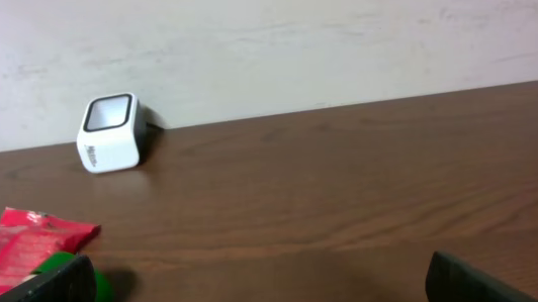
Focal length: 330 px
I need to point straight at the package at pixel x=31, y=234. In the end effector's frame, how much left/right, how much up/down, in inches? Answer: Left: 9.3 inches, then down: 5.4 inches.
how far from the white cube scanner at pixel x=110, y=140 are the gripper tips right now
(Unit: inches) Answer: 17.7 inches.
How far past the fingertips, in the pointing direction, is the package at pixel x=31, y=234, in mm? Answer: 205 millimetres.
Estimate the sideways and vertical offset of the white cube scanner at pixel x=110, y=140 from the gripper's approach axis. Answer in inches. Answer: Left: 8.6 inches, then down: 3.8 inches.
